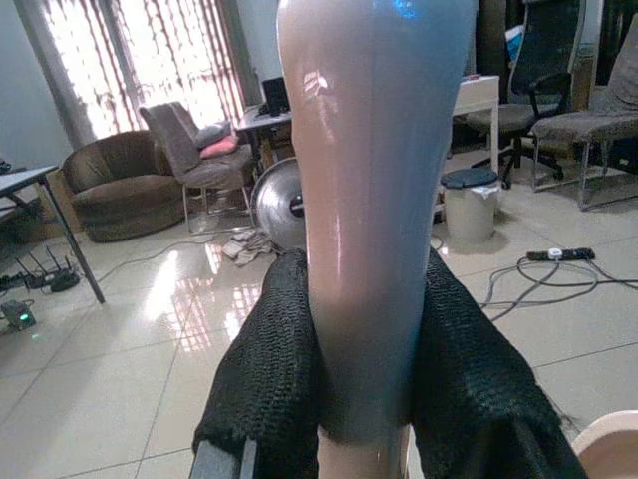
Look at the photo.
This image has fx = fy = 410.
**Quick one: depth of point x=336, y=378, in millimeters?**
69 millimeters

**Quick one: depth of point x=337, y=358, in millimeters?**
67 millimeters

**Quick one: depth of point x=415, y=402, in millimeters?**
73 millimeters

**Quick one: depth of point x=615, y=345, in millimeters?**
1076 millimeters

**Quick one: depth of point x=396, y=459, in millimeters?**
83 millimeters

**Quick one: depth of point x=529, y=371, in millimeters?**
67 millimeters

